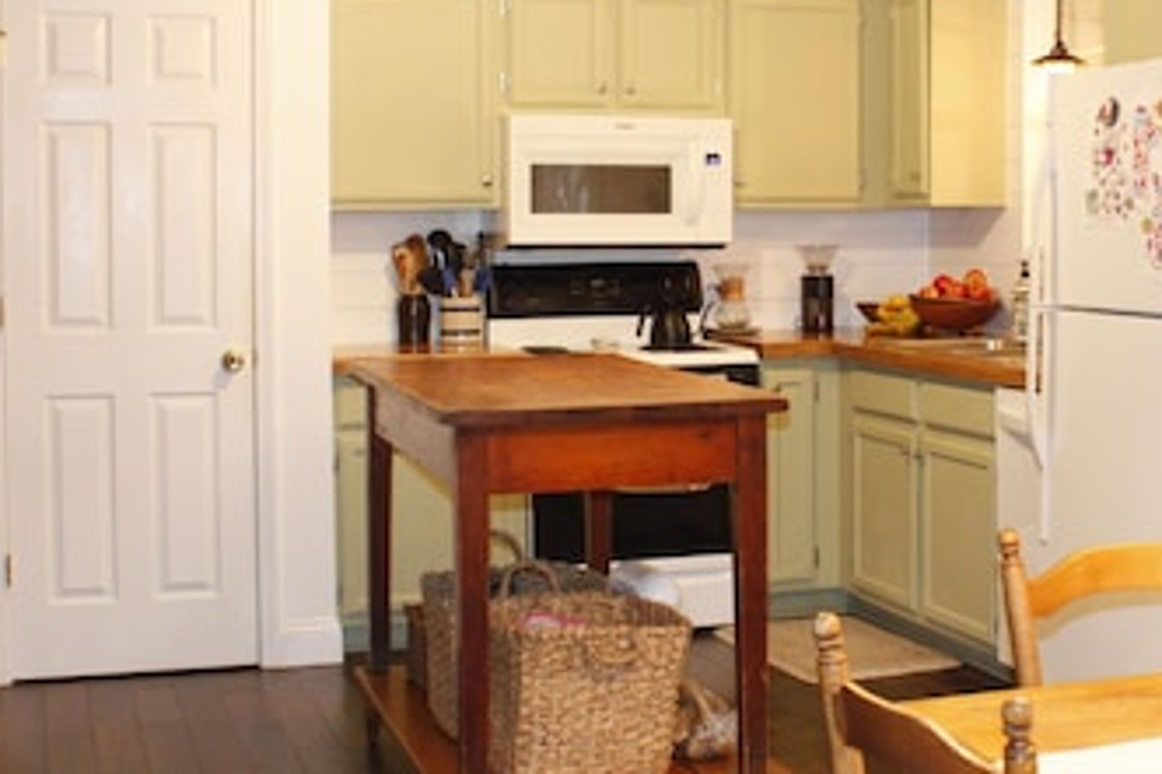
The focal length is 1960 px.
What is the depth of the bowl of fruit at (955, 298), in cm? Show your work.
Edge pixels: (909, 301), (1002, 301)
True size ≈ 30.0 cm
Apparent size = 1002 - 909 = 93 px
Depth = focal length × true size / apparent size = 1960 × 30.0 / 93 = 632.3 cm
